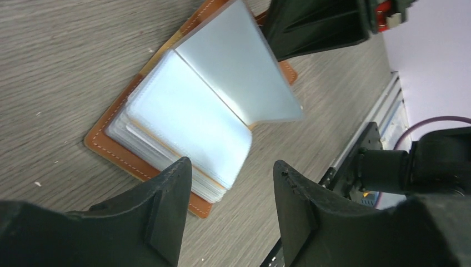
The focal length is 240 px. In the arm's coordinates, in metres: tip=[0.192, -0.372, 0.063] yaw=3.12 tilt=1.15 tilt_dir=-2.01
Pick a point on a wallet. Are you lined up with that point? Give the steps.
Wallet: pixel (108, 148)
Going straight down, the gripper lands at: (206, 163)
Gap right in the picture ≈ -0.060 m
Gap up in the picture ≈ 0.009 m
Picture right, in the arm's axes = (cos(yaw), sin(yaw)) = (cos(3.12), sin(3.12)) = (-1.000, 0.022)
Picture up, in the arm's axes = (-sin(yaw), cos(yaw)) = (-0.022, -1.000)
Move = gap right × picture right + gap up × picture up = -0.060 × (-1.000, 0.022) + 0.009 × (-0.022, -1.000) = (0.060, -0.010) m
New position = tip + move = (0.192, -0.372) + (0.060, -0.010) = (0.252, -0.382) m
Distance to move = √(0.060² + (-0.010)²) = 0.061 m
Lined up (within 0.02 m)? 0.061 ≥ 0.02, so no
